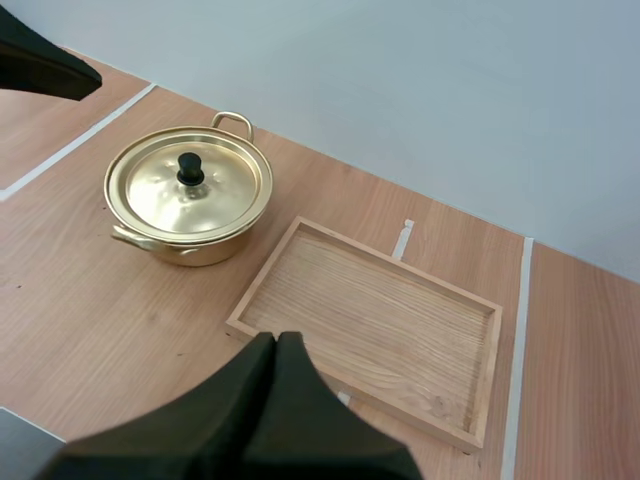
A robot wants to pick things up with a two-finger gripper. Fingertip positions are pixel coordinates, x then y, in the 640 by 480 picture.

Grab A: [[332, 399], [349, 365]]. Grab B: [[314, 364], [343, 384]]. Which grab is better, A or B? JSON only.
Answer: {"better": "A", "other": "too_narrow"}

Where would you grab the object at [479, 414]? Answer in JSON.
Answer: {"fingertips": [[340, 400], [353, 370]]}

